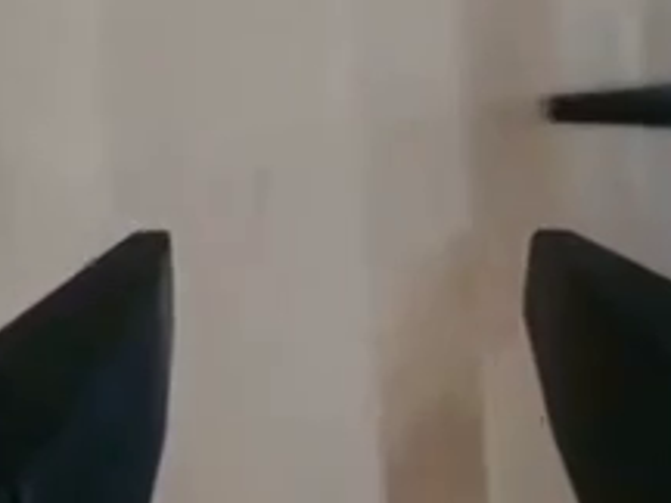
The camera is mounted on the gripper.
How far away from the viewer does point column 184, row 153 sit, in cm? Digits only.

32.5

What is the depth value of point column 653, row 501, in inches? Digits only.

3.4

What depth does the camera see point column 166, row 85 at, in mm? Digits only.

318

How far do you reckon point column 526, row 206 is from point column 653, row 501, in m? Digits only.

0.324

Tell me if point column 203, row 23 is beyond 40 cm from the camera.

No

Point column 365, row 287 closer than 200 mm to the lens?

No

